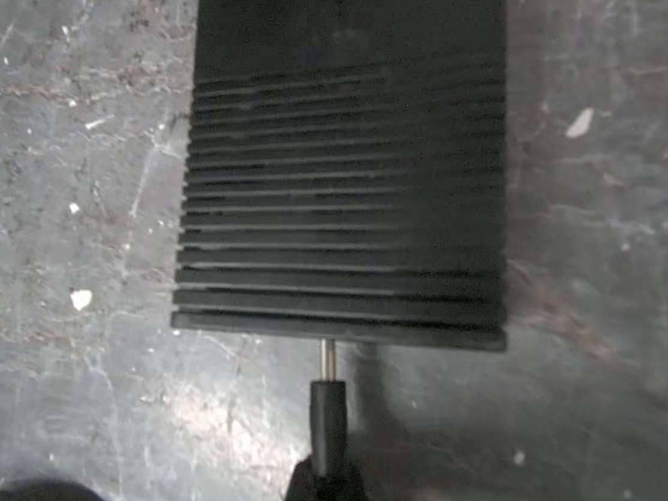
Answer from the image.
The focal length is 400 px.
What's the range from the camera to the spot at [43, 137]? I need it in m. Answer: 0.135 m
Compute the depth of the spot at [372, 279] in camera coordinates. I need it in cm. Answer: 7.4 cm
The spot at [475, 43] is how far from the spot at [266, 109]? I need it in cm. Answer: 4.3 cm
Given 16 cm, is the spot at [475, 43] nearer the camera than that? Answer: yep
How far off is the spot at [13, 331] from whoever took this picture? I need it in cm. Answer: 13.0 cm
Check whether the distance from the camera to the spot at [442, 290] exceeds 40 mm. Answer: yep
